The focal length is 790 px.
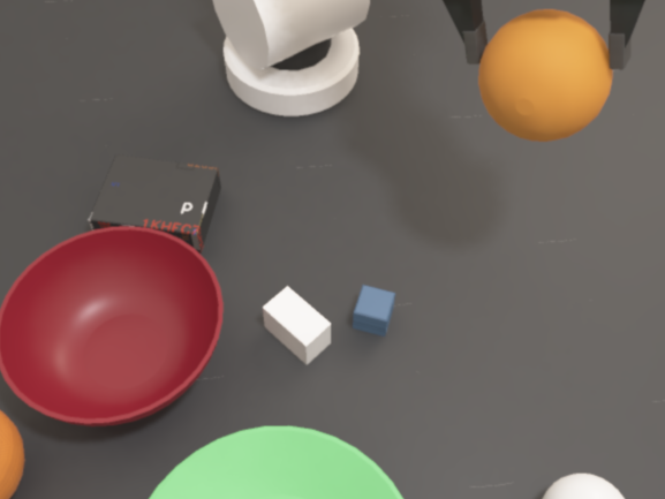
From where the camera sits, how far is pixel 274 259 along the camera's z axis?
65.0 cm

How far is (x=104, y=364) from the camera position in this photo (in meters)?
0.592

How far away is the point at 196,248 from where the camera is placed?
25.43 inches

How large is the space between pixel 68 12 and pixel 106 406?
45.1 centimetres

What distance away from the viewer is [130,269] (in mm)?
617

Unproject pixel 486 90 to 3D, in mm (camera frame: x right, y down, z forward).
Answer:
(89, -92, 453)

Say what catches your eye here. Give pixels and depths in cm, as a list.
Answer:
- block (296, 325): 58.0 cm
- box (158, 197): 64.9 cm
- bowl (108, 326): 60.9 cm

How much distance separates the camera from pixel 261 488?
1.769ft

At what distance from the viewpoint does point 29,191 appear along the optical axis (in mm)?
687

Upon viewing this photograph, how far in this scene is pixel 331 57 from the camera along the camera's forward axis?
0.735 meters

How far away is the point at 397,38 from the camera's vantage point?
2.633ft

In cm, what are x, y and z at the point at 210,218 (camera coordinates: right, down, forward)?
(-10.2, -2.6, 66.6)

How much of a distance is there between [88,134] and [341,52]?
0.804 feet

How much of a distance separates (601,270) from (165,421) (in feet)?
1.195

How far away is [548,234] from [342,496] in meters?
0.283
